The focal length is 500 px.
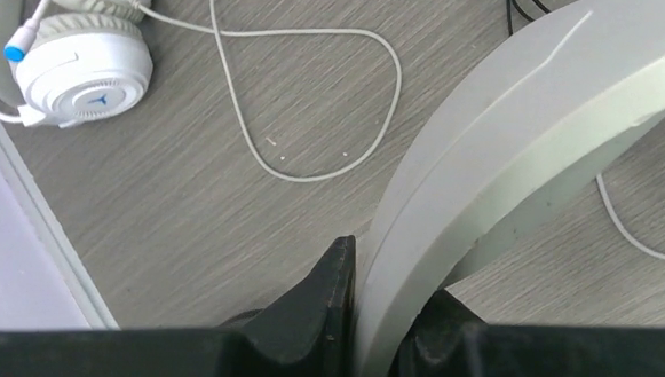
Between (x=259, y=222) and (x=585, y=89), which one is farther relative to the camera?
(x=259, y=222)

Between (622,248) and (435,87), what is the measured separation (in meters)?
0.18

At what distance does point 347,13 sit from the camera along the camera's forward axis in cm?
39.2

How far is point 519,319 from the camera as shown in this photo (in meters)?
0.36

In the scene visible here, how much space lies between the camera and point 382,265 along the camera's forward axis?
85 millimetres

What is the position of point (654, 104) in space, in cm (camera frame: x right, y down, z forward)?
(4.2, -1.1, 6.1)

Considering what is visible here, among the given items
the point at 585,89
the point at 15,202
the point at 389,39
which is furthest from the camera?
the point at 15,202

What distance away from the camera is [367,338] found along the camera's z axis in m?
0.09

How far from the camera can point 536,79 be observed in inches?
2.92

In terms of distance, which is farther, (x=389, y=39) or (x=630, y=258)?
(x=389, y=39)

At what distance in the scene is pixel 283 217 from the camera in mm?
427

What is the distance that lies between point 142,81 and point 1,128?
0.22 meters

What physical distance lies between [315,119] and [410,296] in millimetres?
339

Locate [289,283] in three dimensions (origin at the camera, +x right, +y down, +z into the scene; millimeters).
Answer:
(-36, 81, 430)

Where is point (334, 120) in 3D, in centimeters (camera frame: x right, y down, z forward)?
(0.3, -5.5, 40.2)

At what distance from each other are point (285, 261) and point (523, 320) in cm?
19.9

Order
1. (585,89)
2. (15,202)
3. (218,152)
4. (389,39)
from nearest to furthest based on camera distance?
1. (585,89)
2. (389,39)
3. (218,152)
4. (15,202)

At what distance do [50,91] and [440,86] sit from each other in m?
0.29

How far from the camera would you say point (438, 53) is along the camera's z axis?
0.37 meters

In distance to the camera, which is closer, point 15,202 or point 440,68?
point 440,68

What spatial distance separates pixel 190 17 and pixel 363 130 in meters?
0.19

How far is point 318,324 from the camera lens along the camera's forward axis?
8.1 cm

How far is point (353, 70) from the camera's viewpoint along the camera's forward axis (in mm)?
394
